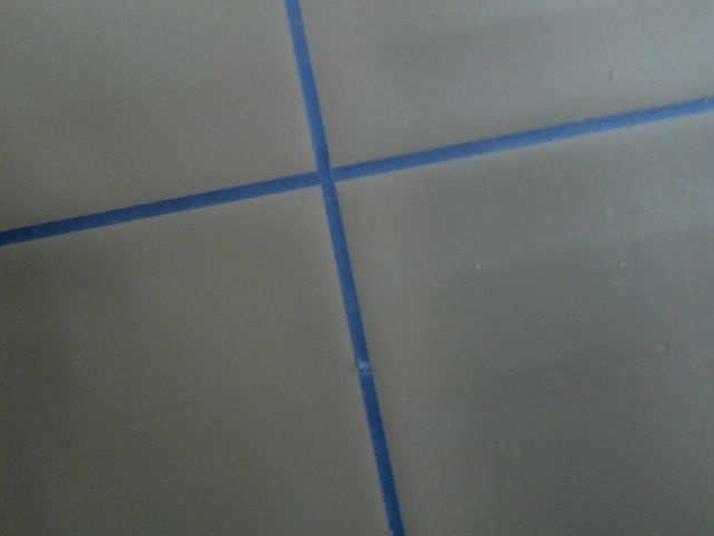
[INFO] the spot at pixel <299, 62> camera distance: 35.9 cm
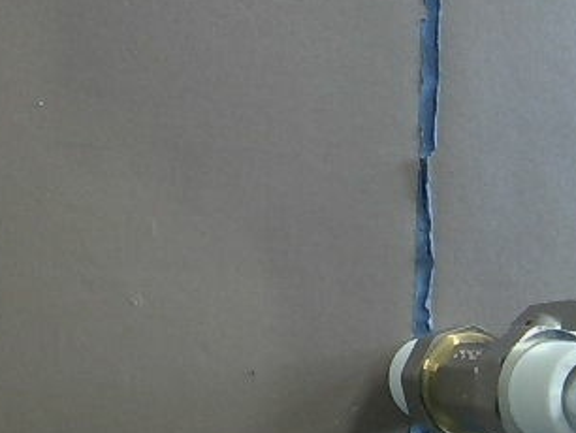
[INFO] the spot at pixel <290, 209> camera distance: 34.3 cm
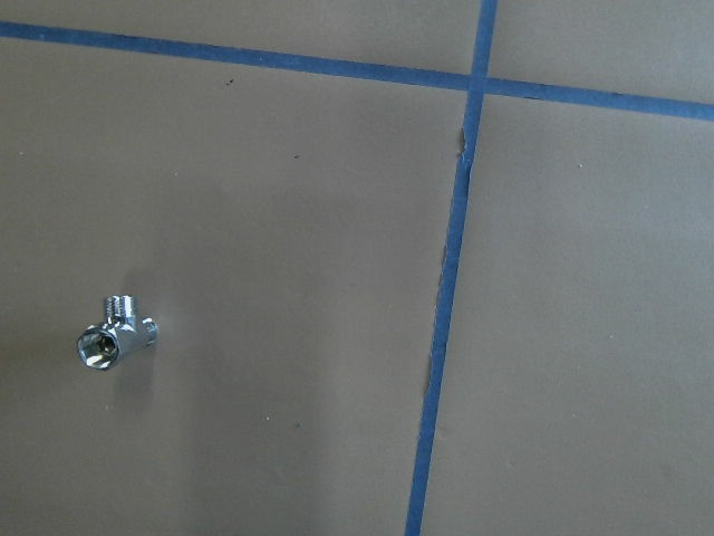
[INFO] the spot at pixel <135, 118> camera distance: 34.1 cm
